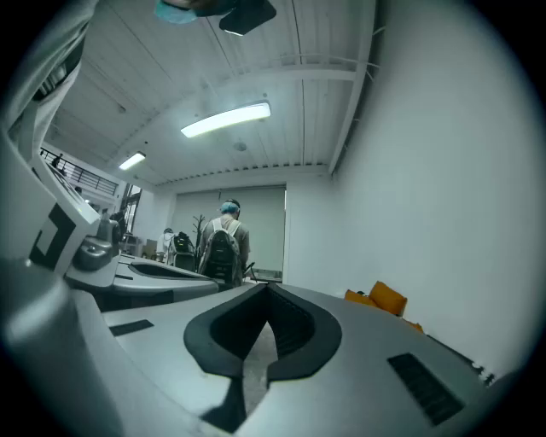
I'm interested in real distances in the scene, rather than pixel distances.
Input: Between the spot at 360,265 and the spot at 241,189, how far is it?
Output: About 2.63 metres apart.
Input: Hey, which is nearer the camera, the spot at 360,265 or the spot at 293,190?
Output: The spot at 360,265 is closer to the camera.
Input: Quick one: depth of the spot at 208,107?
Output: 1.26 metres or so.
Input: Which of the spot at 162,221 and the spot at 231,106 is at the front, depth-wise?
Output: The spot at 231,106 is closer.
Input: Tell me how far into the scene the spot at 241,189 sits, measured from the camera.
Output: About 2.81 metres from the camera.
Input: 0.82 metres: is the spot at 162,155 farther than that from the camera?
Output: Yes
Input: Roughly how far is the spot at 293,190 from the spot at 162,155 in the actual scene?
Output: Roughly 2.85 metres.
Input: How much distance lies between the spot at 231,106 and the spot at 208,107, point to point?
Output: approx 0.31 metres
